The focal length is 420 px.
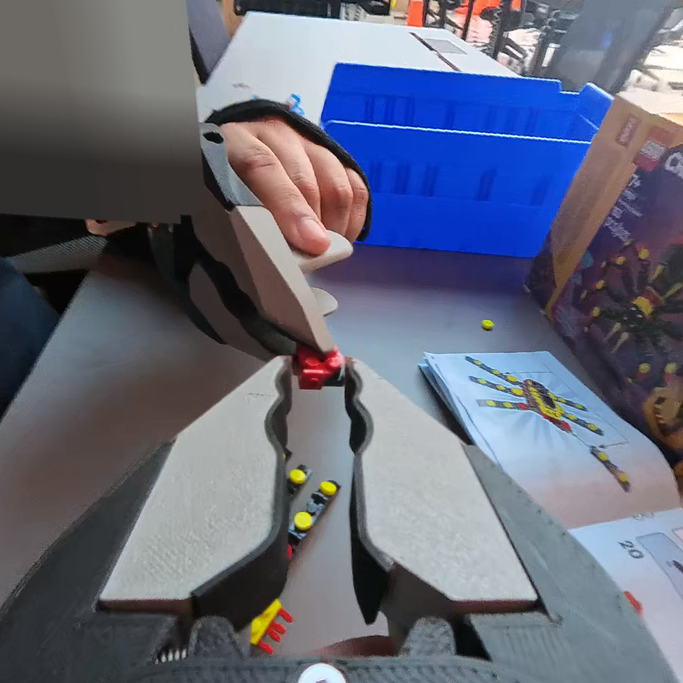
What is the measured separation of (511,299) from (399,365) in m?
0.140

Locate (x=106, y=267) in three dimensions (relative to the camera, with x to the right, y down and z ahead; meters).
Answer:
(-0.197, -0.059, 0.354)

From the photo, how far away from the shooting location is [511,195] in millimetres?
386

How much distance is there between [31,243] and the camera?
200mm

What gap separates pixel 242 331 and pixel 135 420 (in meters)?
0.112

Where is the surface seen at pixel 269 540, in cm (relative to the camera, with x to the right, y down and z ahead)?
(-1.2, 3.4, 6.7)

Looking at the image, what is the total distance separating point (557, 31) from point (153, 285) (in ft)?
12.891

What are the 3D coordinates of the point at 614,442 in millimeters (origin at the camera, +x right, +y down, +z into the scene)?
(154, 59, 242)

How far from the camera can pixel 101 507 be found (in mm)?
72

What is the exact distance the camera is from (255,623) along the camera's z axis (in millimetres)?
143

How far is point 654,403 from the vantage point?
255 mm

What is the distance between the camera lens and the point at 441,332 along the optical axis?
0.330 meters

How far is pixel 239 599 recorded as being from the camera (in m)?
0.062

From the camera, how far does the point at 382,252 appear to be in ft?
1.369

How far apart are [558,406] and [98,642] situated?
0.269 m

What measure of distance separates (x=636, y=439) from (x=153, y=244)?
29.6 centimetres

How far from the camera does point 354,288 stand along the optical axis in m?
0.365
